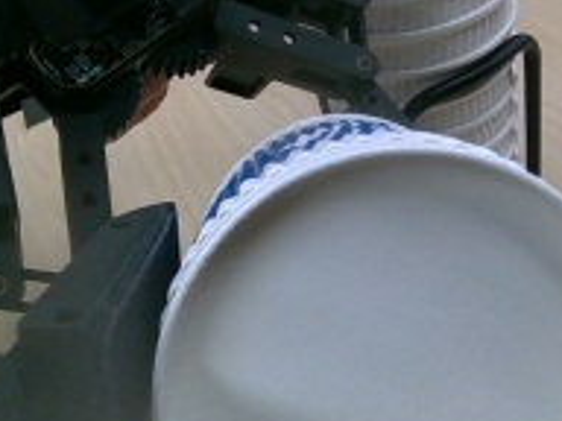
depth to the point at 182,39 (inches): 6.7
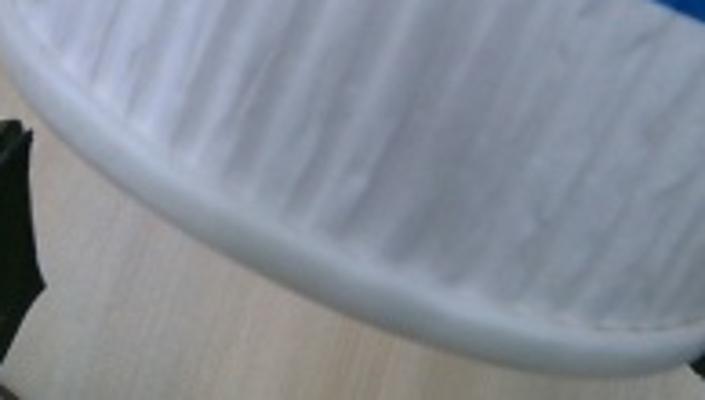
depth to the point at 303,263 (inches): 2.4
